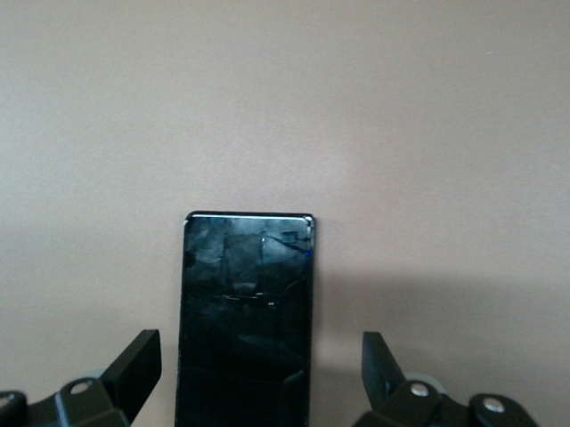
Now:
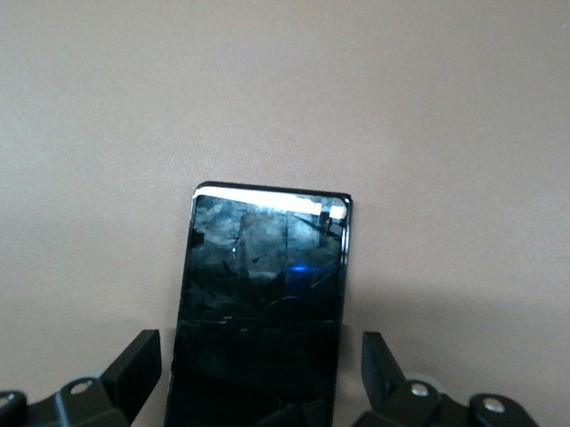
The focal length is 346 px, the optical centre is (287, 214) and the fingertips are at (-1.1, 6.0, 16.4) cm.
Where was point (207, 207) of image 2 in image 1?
[195, 233]
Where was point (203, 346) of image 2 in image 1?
[201, 346]
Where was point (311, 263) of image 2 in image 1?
[283, 274]
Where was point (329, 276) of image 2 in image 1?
[299, 282]
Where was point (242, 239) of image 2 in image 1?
[226, 257]
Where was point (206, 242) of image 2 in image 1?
[197, 262]
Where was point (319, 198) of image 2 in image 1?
[286, 219]
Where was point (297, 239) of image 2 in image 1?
[271, 255]
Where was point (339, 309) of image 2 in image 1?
[309, 306]
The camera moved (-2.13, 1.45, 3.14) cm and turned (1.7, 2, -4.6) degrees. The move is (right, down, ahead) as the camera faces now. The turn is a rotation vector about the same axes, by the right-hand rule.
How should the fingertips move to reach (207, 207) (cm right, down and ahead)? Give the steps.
In image 1: (195, 233)
Lens distortion: small
Corrected for the turn = (195, 233) rotated by (-1.7, -2, 4.6) degrees = (180, 236)
Disparity in y = 236 − 207 = 29 px
Pixels from centre = 236 − 214 = 22 px
Depth = (focal length × move down − pixels from centre × move ahead) / disparity = (346 × 1.45 − 22 × 3.14) / 29 = (501.7 − 69.08) / 29 = 432.62 / 29 = 14.9 cm
Right of the camera = (x − centre x) × depth / focal length = (207 − 287) × 14.9 / 346 = -3.4 cm
Down from the camera = (y − centre y) × depth / focal length = (207 − 214) × 14.9 / 346 = -0.3 cm
Offset = (right, down, depth) − fingertips = (-3.4, -0.3, 14.9) − (-1.1, 6.0, 16.4) = (-2.3, -6.3, -1.5) cm
Between the fingers? no
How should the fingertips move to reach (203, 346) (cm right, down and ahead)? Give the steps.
In image 1: (201, 346)
Lens distortion: small
Corrected for the turn = (201, 346) rotated by (-1.7, -2, 4.6) degrees = (176, 351)
Disparity in x = 176 − 203 = -27 px
Pixels from centre = 176 − 287 = -111 px
Depth = (focal length × move right − pixels from centre × move ahead) / disparity = (346 × (-2.13) − (-111) × 3.14) / (-27) = (-736.98 − (-348.54)) / (-27) = -388.44 / (-27) = 14.4 cm
Right of the camera = (x − centre x) × depth / focal length = (203 − 287) × 14.4 / 346 = -3.5 cm
Down from the camera = (y − centre y) × depth / focal length = (346 − 214) × 14.4 / 346 = 5.5 cm
Offset = (right, down, depth) − fingertips = (-3.5, 5.5, 14.4) − (-1.1, 6.0, 16.4) = (-2.4, -0.5, -2.0) cm
Between the fingers? maybe
